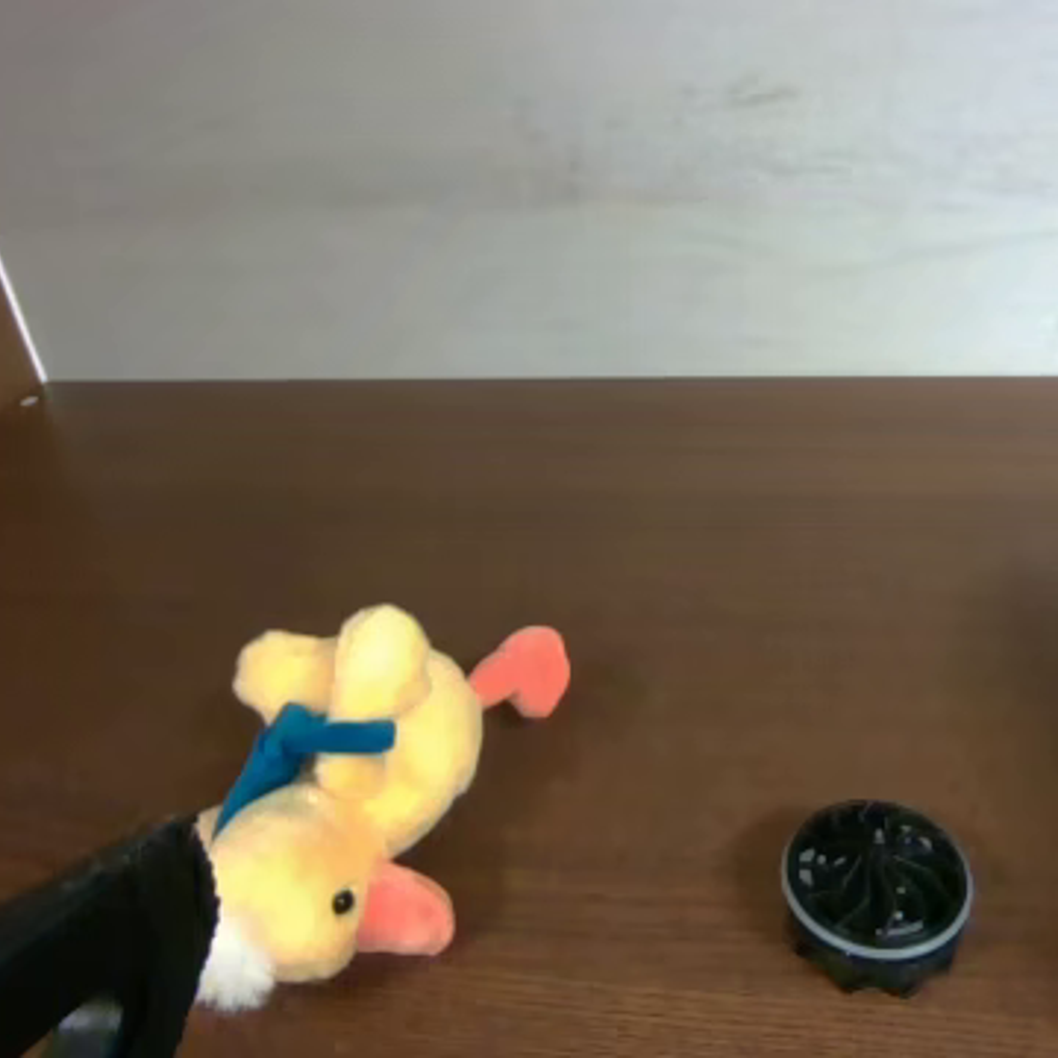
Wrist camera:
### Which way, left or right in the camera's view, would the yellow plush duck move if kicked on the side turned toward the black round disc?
Left.

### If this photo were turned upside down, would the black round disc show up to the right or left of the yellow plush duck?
Left.

